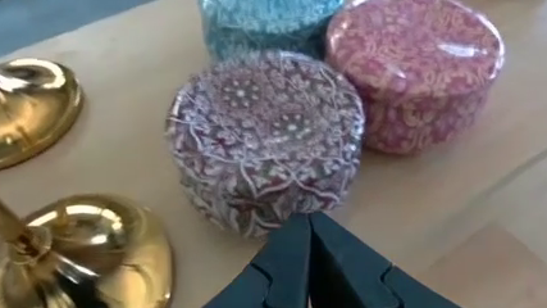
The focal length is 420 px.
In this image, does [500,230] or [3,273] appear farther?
[500,230]

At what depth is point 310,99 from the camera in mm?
128

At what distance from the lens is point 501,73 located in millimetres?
192

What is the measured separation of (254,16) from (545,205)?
27.9 centimetres

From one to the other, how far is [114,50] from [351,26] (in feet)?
0.42

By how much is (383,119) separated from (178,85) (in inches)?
3.92

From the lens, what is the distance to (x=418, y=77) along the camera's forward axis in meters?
0.14

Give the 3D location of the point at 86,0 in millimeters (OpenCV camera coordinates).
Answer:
(-958, -784, 2101)

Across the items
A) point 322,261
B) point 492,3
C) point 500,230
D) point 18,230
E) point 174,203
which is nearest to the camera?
point 322,261

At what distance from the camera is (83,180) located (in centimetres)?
16.2

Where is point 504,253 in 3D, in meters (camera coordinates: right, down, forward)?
(0.162, 0.070, 0.292)

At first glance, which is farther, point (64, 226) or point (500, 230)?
point (500, 230)

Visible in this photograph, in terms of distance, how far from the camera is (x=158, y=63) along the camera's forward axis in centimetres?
20.6

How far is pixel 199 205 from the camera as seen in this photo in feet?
0.42

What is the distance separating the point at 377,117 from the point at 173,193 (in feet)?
0.26

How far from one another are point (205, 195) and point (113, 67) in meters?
0.12

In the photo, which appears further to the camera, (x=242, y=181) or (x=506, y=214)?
(x=506, y=214)

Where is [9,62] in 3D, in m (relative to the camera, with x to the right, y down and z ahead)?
(-0.123, -0.043, 0.189)

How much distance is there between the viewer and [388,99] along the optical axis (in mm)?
136

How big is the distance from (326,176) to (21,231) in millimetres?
82

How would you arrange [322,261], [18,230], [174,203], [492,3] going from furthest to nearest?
[492,3] > [174,203] > [18,230] > [322,261]

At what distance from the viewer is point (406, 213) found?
148 mm

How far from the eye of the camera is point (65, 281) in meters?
0.12
